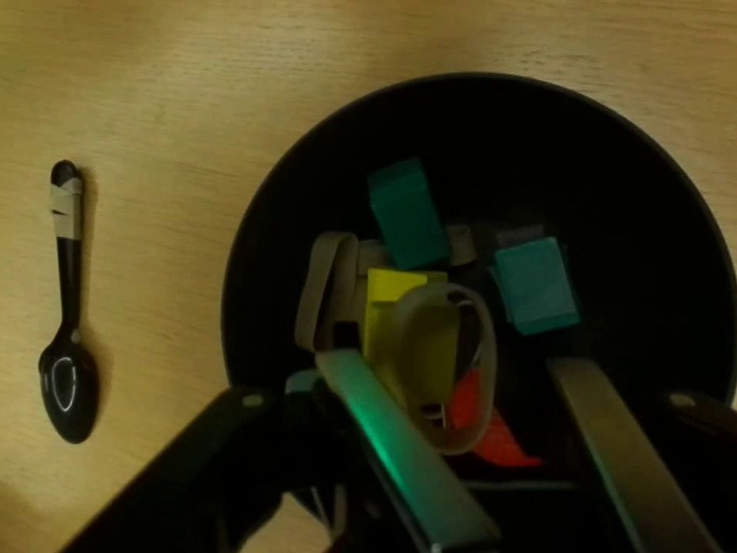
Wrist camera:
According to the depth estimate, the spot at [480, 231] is 25.6 cm from the camera.
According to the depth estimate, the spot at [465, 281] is 25.4 cm from the camera.
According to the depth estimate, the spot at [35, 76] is 32.5 cm from the camera.
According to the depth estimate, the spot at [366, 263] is 25.3 cm from the camera.
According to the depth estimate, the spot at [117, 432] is 29.4 cm from the camera.
